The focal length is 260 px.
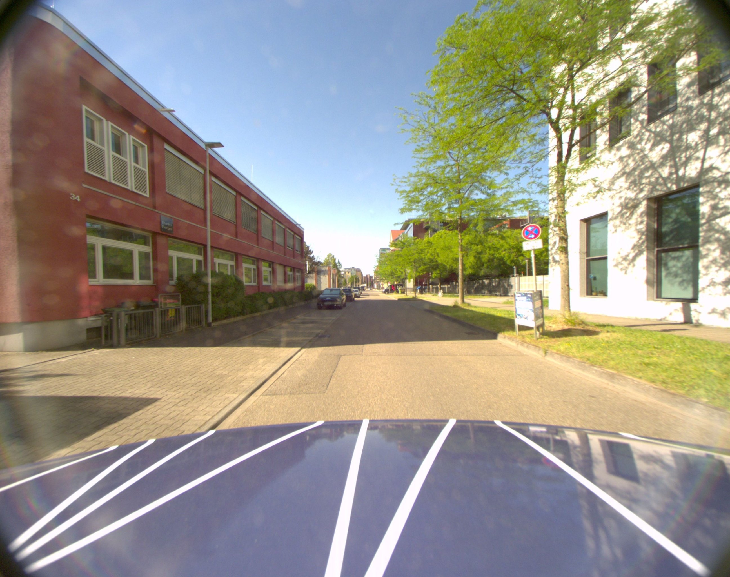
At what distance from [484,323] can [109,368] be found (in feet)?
37.7

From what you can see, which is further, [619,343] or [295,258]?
[295,258]

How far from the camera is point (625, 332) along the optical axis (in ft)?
25.6

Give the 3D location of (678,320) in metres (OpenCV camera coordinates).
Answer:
(10.43, 0.98, 8.57)

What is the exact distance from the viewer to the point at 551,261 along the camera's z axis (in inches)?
569

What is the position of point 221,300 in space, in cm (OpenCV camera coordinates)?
(-611, 37, 1082)

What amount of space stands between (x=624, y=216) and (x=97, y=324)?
17788 millimetres

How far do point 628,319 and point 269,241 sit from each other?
71.4 feet

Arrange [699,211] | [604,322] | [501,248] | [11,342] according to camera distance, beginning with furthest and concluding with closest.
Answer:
[501,248]
[604,322]
[699,211]
[11,342]

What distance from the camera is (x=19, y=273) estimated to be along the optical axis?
6.04m

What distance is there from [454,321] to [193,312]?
1063 cm

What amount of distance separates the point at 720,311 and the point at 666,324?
1.47m

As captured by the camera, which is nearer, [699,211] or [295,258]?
[699,211]

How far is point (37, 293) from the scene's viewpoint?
6175 millimetres

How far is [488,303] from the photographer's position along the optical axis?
22965 millimetres

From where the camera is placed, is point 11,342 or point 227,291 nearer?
point 11,342

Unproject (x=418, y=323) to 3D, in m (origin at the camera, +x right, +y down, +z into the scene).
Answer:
(2.44, 1.52, 12.15)

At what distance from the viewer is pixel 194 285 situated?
9.66 m

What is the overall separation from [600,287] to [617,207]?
1062 inches

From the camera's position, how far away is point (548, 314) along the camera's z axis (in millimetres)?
12803

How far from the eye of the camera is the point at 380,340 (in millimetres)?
8386

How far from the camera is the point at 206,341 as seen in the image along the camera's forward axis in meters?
8.02

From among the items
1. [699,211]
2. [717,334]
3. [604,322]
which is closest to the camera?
[717,334]
